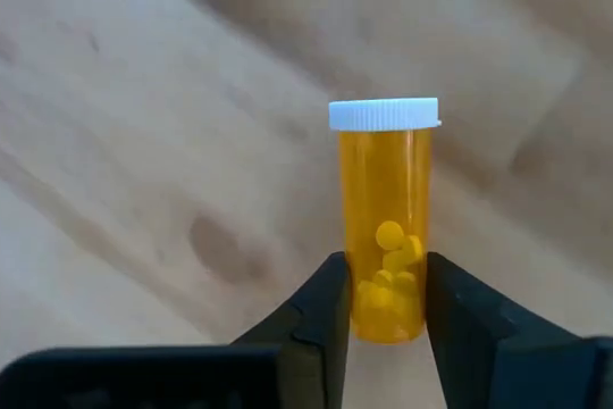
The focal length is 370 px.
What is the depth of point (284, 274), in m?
0.126
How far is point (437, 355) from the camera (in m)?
0.088
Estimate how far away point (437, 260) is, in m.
0.099
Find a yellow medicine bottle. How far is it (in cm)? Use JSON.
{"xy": [385, 126], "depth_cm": 8.4}
